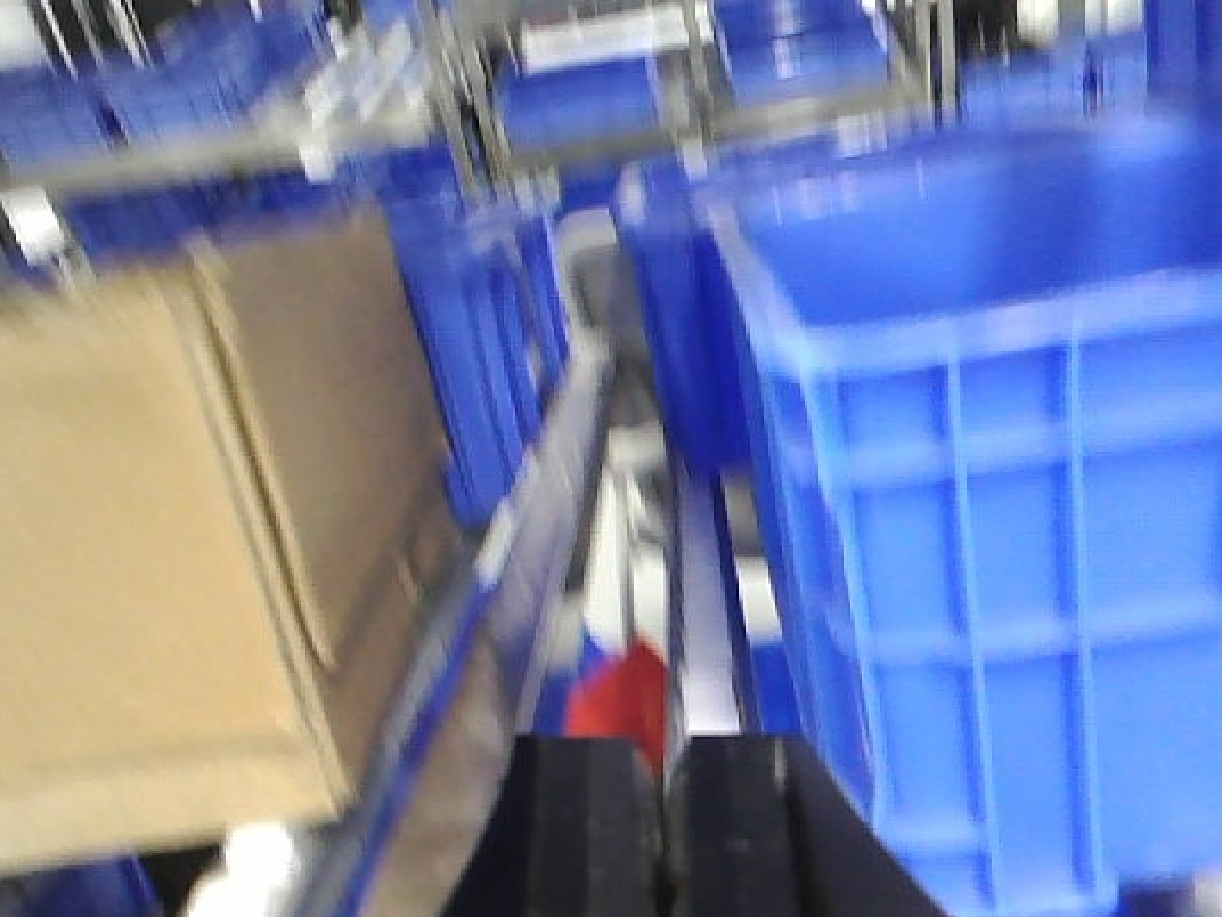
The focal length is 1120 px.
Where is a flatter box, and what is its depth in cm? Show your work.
Pixel: (190, 518)
Endpoints: (129, 274), (216, 835)
Span in the image = sqrt((216 - 129)^2 + (835 - 274)^2) = 568 px
Real span ≈ 19.9 cm
Depth = focal length * real span / span in the image = 1120 * 19.9 / 568 = 39.2 cm
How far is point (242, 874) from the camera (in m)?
0.401
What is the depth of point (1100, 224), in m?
0.642
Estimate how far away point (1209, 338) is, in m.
0.250
